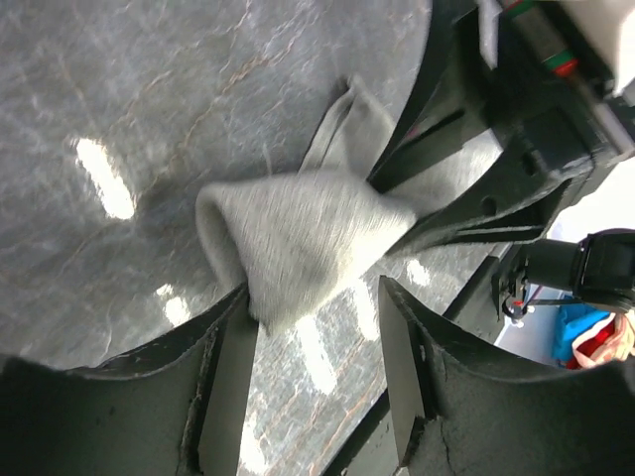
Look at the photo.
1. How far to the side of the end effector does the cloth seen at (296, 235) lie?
That's 0.9 cm left.
